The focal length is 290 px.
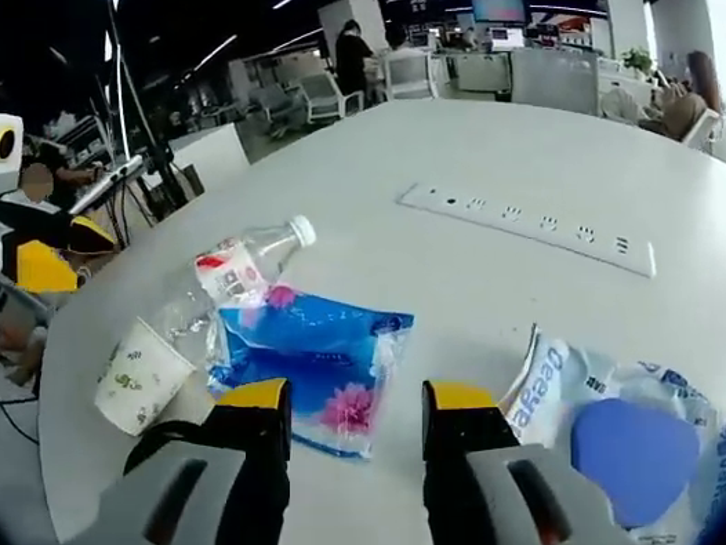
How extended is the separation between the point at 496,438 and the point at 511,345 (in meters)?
0.123

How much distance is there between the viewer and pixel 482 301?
0.680ft

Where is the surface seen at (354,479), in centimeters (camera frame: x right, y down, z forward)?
(-0.3, 11.6, 13.3)

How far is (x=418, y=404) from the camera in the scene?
0.528 feet

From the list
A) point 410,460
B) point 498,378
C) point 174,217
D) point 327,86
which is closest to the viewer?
point 410,460

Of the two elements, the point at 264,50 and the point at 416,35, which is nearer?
the point at 416,35

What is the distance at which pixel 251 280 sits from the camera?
0.798 ft

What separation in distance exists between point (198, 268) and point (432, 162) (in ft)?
1.161

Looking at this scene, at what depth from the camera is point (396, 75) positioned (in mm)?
2166

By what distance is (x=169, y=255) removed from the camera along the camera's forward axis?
381mm

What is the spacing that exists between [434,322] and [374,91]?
3.032 metres

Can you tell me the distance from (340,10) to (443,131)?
566.1cm

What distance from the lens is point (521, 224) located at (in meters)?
0.261

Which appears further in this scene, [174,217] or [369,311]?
[174,217]

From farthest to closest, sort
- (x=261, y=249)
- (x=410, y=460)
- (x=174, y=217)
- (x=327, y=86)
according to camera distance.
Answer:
(x=327, y=86) > (x=174, y=217) > (x=261, y=249) > (x=410, y=460)

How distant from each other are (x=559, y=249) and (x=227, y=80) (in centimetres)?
572.5

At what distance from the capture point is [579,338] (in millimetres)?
159

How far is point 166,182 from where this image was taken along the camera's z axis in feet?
1.916

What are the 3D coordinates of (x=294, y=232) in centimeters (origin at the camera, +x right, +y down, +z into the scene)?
(-6.5, -3.8, 26.9)

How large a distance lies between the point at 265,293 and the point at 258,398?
6.50 inches

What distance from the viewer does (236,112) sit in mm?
4360

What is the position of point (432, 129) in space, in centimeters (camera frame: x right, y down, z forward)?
(14.9, -29.7, 54.3)

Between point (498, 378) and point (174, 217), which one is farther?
point (174, 217)
